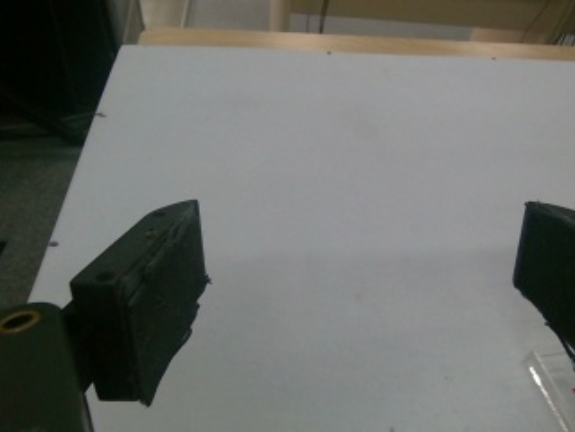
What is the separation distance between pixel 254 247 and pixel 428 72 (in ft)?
0.97

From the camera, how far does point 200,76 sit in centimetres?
35.1

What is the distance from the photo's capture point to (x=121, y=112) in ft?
0.99

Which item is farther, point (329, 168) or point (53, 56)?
point (53, 56)

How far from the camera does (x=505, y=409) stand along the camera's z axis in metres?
0.16

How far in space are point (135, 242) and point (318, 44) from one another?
0.45 meters

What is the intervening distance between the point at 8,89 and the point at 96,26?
0.32m

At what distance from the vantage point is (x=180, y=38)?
44.6cm

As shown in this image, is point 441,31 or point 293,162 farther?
point 441,31

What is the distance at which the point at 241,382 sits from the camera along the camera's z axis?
166mm

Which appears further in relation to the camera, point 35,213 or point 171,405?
point 35,213

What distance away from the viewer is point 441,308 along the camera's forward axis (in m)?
0.20

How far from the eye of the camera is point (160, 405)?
158 millimetres

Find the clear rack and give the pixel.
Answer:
(570,398)

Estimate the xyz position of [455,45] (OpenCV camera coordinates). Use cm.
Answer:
(22.8, -23.1, 51.0)

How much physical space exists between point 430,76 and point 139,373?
40.4 centimetres

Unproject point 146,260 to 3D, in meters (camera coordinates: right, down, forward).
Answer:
(-0.026, 0.008, 0.074)

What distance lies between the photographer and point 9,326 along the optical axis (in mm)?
65
